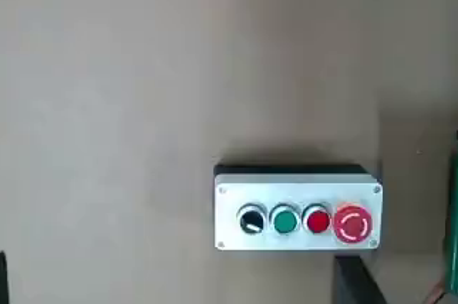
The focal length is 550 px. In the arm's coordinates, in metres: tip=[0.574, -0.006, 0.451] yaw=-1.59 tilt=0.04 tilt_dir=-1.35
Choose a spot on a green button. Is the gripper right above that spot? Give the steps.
Green button: at (283, 222)
Where the gripper would land: (187, 82)
Offset right in the image ≈ 0.096 m
Offset up in the image ≈ -0.133 m
Image right, in the arm's axes = (cos(yaw), sin(yaw)) = (cos(-1.59), sin(-1.59)) = (-0.019, -1.000)
Image up, in the arm's axes = (-sin(yaw), cos(yaw)) = (1.000, -0.019)
Move = offset right · image right + offset up · image up = 0.096 · (-0.019, -1.000) + (-0.133) · (1.000, -0.019) = (-0.135, -0.093) m
Goal = tip + move = (0.574, -0.006) + (-0.135, -0.093) = (0.439, -0.099) m
Distance to move = √((-0.135)² + (-0.093)²) = 0.164 m
Lined up (within 0.02 m)? 0.164 ≥ 0.02, so no
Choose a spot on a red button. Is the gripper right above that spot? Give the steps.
Red button: at (353, 225)
Where the gripper would land: (187, 82)
Offset right in the image ≈ 0.164 m
Offset up in the image ≈ -0.135 m
Image right, in the arm's axes = (cos(yaw), sin(yaw)) = (cos(-1.59), sin(-1.59)) = (-0.019, -1.000)
Image up, in the arm's axes = (-sin(yaw), cos(yaw)) = (1.000, -0.019)
Move = offset right · image right + offset up · image up = 0.164 · (-0.019, -1.000) + (-0.135) · (1.000, -0.019) = (-0.138, -0.161) m
Goal = tip + move = (0.574, -0.006) + (-0.138, -0.161) = (0.436, -0.167) m
Distance to move = √((-0.138)² + (-0.161)²) = 0.212 m
Lined up (within 0.02 m)? 0.212 ≥ 0.02, so no
